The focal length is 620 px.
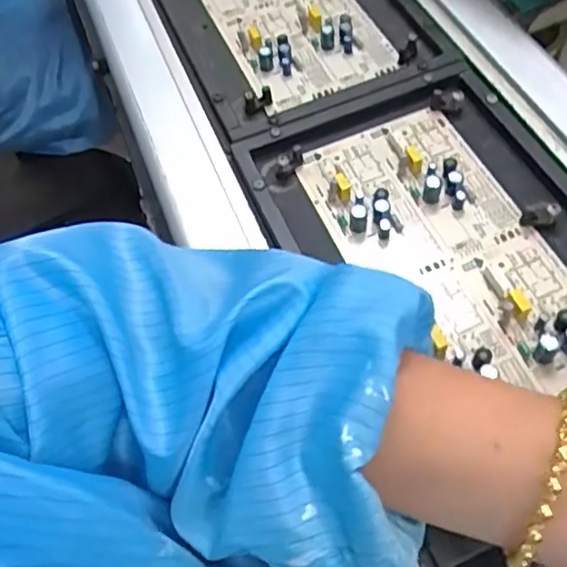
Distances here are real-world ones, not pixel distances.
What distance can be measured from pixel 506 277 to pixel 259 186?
0.496 ft

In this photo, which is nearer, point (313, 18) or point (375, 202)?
point (375, 202)

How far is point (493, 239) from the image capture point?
14.01 inches

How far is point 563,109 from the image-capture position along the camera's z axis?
1.270 ft

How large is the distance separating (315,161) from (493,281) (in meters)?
0.135

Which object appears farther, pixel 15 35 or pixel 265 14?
pixel 15 35

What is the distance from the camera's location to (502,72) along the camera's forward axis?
421 mm

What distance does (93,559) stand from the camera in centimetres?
21.2

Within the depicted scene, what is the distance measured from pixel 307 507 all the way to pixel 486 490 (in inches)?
2.39

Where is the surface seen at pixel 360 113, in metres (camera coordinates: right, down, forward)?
(0.051, -0.113, 0.407)

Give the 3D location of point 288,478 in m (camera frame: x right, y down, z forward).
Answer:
(0.002, 0.067, 0.222)

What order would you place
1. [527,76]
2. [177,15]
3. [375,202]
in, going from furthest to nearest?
[177,15]
[527,76]
[375,202]

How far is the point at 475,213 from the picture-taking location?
1.198 feet

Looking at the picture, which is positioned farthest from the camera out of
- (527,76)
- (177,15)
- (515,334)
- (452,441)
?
(177,15)

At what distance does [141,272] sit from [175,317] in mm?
38

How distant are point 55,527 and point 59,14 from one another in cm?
75.6

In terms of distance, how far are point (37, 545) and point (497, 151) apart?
32.6 centimetres

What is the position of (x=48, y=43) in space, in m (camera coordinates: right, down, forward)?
(-0.311, -0.318, 0.807)

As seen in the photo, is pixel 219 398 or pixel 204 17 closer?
pixel 219 398

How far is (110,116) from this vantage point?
902 mm

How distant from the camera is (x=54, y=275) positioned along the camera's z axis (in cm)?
23.5

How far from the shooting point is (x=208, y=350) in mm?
224

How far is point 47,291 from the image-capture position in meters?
0.235
